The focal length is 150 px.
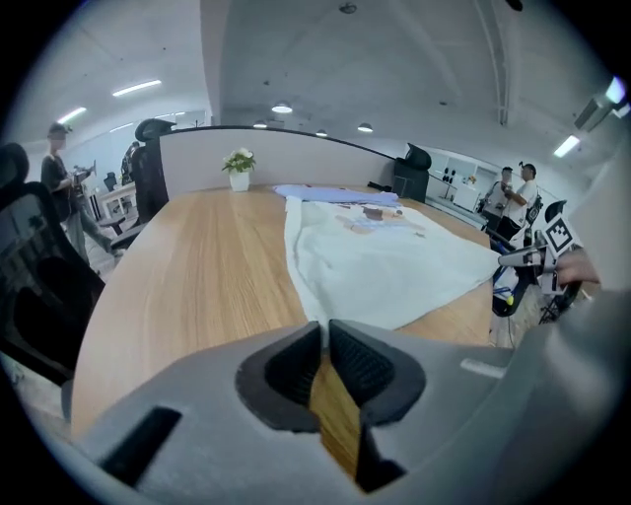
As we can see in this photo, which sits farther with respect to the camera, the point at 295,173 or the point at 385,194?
the point at 295,173

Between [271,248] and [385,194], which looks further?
[385,194]

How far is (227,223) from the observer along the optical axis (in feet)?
0.853

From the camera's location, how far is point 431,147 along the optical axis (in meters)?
3.647

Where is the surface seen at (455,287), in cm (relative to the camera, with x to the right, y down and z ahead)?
(20.7, 5.8, 17.7)

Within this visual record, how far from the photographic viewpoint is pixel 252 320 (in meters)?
0.115

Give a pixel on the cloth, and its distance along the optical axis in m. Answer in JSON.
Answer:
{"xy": [385, 265], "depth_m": 0.200}

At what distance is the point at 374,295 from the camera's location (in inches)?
6.05

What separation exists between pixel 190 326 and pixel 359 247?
231 millimetres

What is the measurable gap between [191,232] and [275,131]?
1.823 ft

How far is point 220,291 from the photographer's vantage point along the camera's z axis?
133 mm

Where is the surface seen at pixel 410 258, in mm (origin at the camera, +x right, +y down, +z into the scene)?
(146, 15, 220)

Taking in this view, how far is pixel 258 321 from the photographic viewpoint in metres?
0.115

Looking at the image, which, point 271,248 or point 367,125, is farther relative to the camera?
point 367,125

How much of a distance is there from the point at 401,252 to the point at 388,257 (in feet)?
0.121

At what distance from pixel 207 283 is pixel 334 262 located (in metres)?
0.153

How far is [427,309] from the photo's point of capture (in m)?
0.147

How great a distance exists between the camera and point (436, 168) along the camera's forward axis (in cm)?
451.6
